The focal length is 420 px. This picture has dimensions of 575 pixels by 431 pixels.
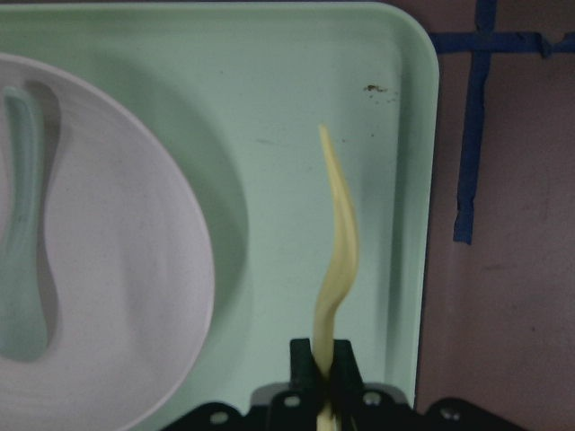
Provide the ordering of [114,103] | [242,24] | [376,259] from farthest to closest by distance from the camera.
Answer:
[376,259] > [242,24] > [114,103]

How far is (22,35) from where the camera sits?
19.6 centimetres

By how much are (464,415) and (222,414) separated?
0.198 ft

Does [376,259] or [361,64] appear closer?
[361,64]

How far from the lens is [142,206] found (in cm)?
21.3

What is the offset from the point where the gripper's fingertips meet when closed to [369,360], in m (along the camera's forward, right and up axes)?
(0.084, 0.034, -0.027)

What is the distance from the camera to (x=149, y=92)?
0.205 m

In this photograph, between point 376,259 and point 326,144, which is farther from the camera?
point 376,259

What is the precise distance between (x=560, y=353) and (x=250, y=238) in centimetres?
19.8

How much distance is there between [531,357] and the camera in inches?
9.77

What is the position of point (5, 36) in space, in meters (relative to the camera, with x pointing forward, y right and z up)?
(0.196, -0.137, 0.084)

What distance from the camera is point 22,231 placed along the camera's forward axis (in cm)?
21.0

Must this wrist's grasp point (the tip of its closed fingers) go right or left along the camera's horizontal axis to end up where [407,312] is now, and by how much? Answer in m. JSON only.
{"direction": "right", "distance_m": 0.054}

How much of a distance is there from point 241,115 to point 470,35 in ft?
0.395

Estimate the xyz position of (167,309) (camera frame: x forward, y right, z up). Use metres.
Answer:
(0.229, -0.069, -0.053)

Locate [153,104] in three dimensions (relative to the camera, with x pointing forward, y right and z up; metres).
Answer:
(0.206, -0.069, 0.054)

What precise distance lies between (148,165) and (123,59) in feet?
0.172

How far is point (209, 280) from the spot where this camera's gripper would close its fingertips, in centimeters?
7.5

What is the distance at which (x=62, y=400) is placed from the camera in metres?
0.238

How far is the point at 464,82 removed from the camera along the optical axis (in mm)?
210

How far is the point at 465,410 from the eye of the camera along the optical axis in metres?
0.104

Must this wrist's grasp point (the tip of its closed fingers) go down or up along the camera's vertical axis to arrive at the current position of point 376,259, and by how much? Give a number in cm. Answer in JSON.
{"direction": "up", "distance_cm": 3.4}

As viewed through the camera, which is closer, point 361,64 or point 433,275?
point 361,64

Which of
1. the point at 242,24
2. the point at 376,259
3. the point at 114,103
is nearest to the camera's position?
the point at 114,103

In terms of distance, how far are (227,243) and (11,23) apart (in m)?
0.148

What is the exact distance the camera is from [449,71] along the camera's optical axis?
0.209 metres

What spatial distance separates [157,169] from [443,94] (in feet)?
0.484
